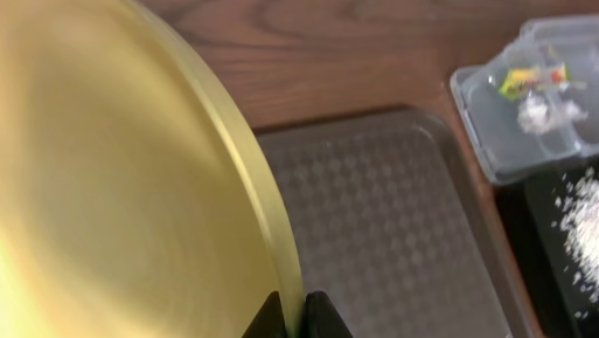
### What's the depth of point x=508, y=216 in this frame? Reply in plain English.
Measured from the camera, point x=508, y=216 is 40.1 centimeters away.

### Along the viewing direction, how far away is point x=304, y=198? Reply in plain English.
The estimated depth of point x=304, y=198 from the camera is 34.0 centimeters.

### How far is point x=490, y=149 from me, looking through this camera? Reply in plain English.
The z-distance from the camera to point x=490, y=149 is 42.4 centimeters.

### Tell me the distance from the camera to point x=303, y=122. Reply in plain English.
The distance between the lens and point x=303, y=122 is 36.5 centimeters.

### Estimate depth: point x=256, y=80. Reply in plain English.
From where the picture was taken, point x=256, y=80 is about 36.3 centimeters away.

